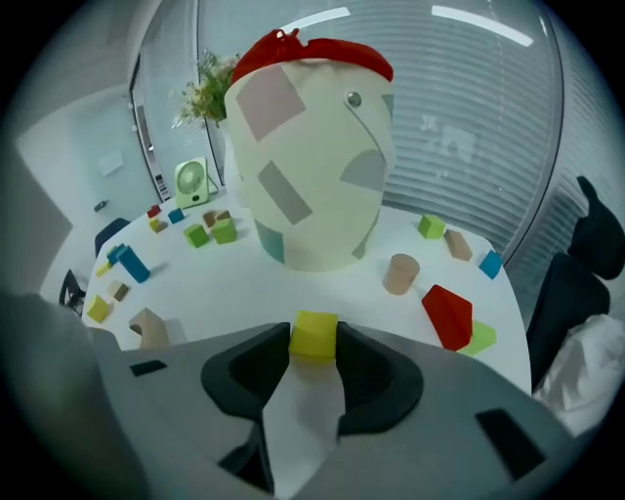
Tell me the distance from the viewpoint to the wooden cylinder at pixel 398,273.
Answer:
Around 123 mm.
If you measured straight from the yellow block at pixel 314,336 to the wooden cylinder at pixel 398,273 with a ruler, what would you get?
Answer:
Around 91 mm.
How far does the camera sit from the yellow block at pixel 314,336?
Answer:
Around 88 mm.
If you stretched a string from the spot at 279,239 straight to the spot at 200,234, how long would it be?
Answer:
Around 175 mm.
